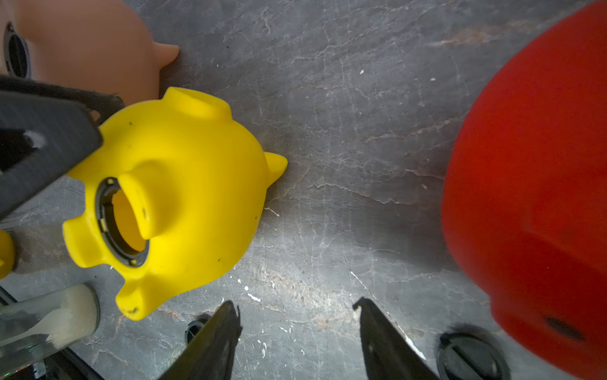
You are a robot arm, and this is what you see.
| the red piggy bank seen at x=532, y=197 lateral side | right |
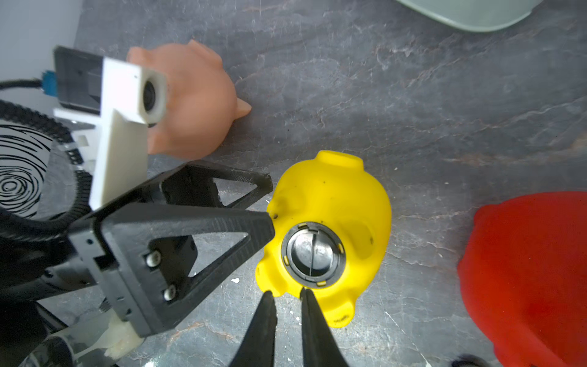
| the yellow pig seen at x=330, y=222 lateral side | right |
